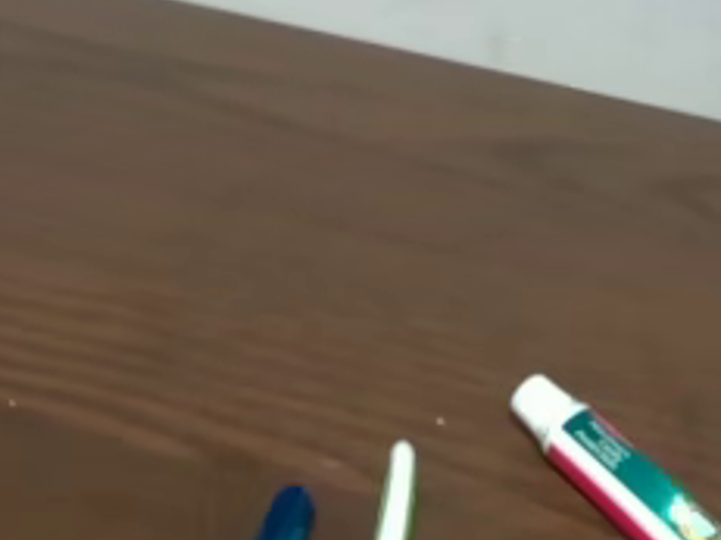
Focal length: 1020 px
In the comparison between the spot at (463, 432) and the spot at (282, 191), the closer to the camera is the spot at (463, 432).
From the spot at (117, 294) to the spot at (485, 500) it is 16 cm.
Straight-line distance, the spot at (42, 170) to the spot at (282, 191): 10 cm.
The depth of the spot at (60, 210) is 44 cm.
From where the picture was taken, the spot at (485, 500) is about 33 cm away.
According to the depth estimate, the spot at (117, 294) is 40 cm from the camera.
